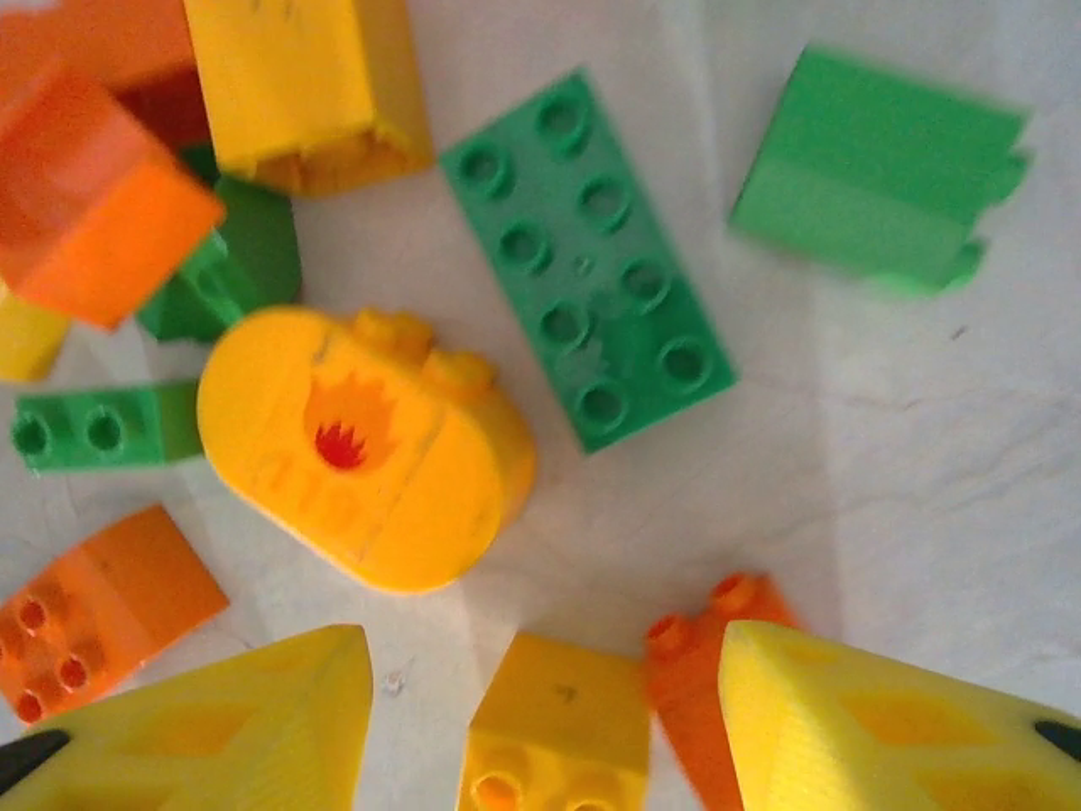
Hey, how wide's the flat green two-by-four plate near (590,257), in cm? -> That'd be about 3.0 cm.
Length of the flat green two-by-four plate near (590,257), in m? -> It's 0.062 m long.
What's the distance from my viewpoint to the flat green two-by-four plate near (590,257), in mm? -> I'd estimate 119 mm.
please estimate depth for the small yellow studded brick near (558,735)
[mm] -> The small yellow studded brick near (558,735) sits about 116 mm away.
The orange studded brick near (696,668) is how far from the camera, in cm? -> 12.6 cm or so.
